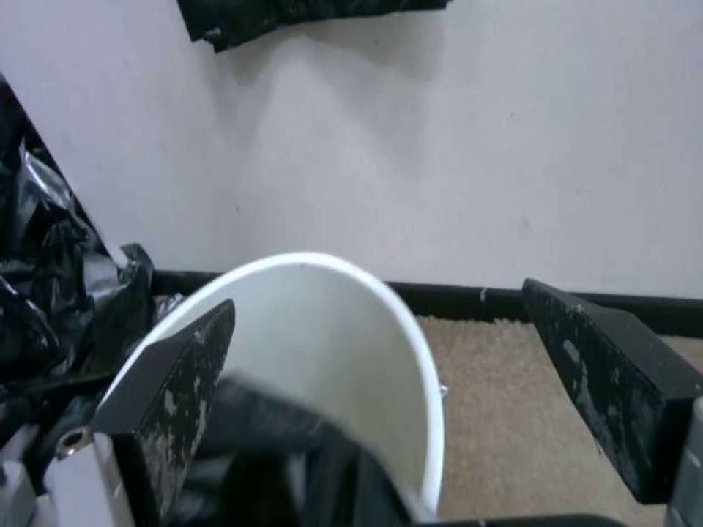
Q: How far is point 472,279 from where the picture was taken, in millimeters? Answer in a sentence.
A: The depth of point 472,279 is 616 mm.
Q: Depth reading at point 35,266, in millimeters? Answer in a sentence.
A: The picture puts point 35,266 at a depth of 676 mm.
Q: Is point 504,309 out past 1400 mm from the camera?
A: no
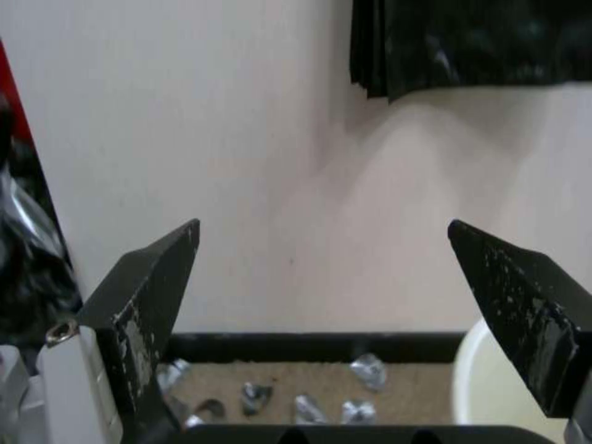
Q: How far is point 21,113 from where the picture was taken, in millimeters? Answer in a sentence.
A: The depth of point 21,113 is 455 mm.
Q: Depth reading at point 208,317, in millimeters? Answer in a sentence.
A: The picture puts point 208,317 at a depth of 539 mm.
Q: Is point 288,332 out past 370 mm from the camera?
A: yes
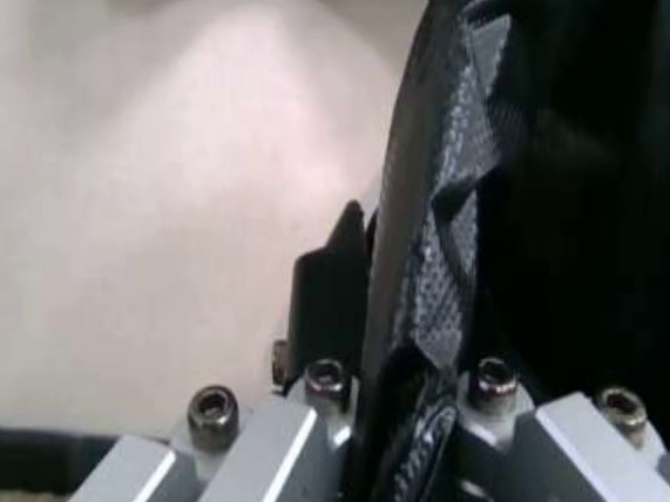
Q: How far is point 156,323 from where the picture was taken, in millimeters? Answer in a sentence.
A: The depth of point 156,323 is 449 mm.
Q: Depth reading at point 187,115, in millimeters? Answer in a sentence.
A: The picture puts point 187,115 at a depth of 384 mm.
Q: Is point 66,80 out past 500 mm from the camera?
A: no
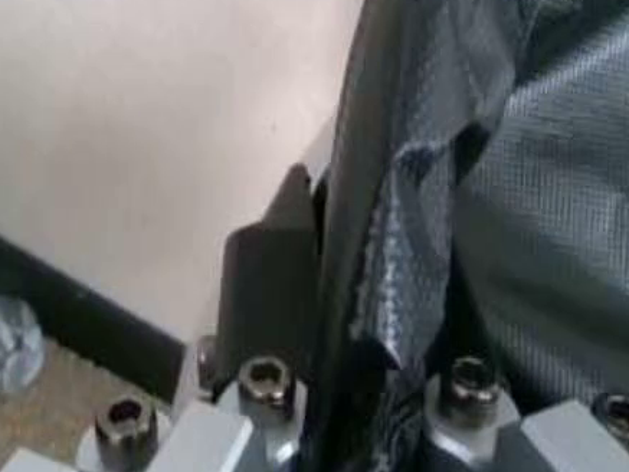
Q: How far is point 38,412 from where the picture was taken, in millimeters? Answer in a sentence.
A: The depth of point 38,412 is 501 mm.
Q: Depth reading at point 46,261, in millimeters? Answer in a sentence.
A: The picture puts point 46,261 at a depth of 489 mm.
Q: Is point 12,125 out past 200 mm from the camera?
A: yes
